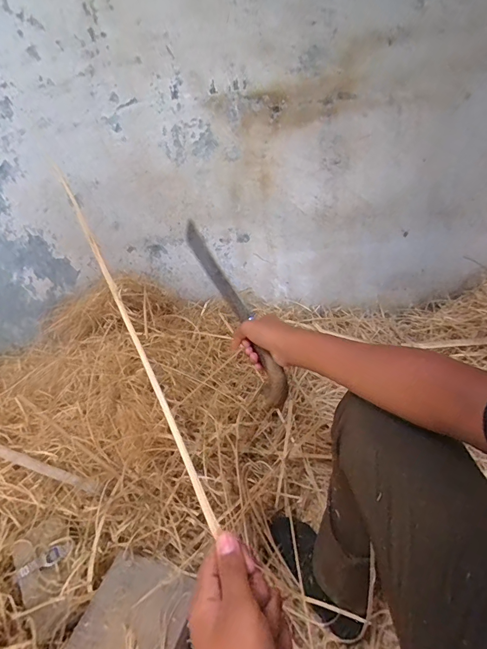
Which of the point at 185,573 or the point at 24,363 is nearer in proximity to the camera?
the point at 185,573

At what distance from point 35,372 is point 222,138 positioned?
3.065ft

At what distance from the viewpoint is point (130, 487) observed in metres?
0.810

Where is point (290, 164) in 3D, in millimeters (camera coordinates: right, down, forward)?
(127, -431, 974)

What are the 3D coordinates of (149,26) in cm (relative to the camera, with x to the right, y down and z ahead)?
(-20.5, -65.1, 78.9)

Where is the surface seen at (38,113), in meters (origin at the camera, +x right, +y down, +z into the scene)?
(-0.508, -0.523, 0.896)

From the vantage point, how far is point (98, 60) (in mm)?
830

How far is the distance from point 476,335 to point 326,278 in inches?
18.28

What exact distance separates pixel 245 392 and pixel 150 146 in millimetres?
692

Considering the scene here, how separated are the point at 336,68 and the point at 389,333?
29.56 inches

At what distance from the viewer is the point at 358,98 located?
2.848 ft

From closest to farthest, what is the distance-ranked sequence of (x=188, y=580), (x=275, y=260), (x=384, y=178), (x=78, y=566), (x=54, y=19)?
1. (x=188, y=580)
2. (x=78, y=566)
3. (x=54, y=19)
4. (x=384, y=178)
5. (x=275, y=260)

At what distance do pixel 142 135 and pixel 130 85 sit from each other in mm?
108

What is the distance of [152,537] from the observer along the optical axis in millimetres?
696

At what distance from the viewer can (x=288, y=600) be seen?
644 millimetres

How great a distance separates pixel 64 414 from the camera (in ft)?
3.268

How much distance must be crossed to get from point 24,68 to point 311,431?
3.604 feet

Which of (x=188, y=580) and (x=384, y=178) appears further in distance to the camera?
(x=384, y=178)

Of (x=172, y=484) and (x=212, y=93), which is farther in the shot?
(x=212, y=93)

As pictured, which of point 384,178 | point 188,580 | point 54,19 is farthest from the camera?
point 384,178

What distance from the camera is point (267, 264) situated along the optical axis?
1.170 m

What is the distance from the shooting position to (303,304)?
1.259 m

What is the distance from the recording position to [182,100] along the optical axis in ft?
2.898
